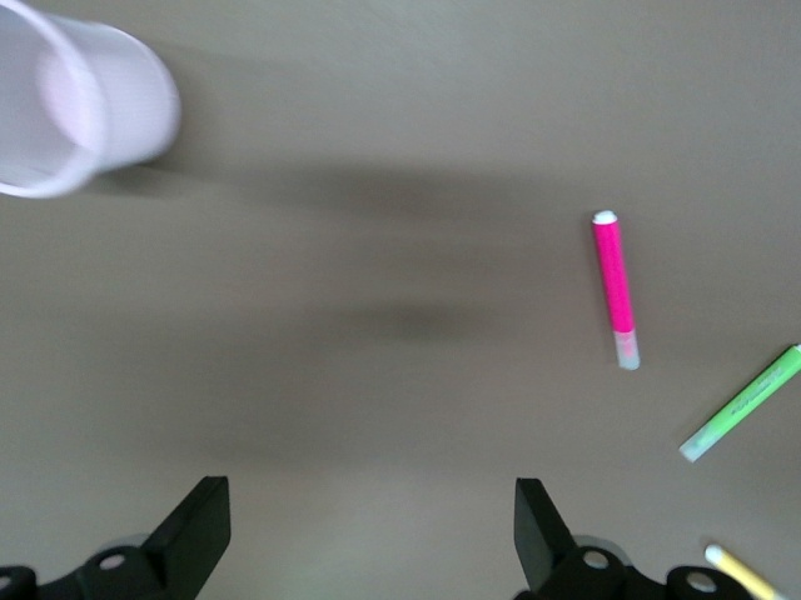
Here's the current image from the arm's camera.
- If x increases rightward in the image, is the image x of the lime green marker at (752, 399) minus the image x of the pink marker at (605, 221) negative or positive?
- Positive
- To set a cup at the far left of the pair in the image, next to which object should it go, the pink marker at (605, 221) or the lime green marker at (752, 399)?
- The pink marker
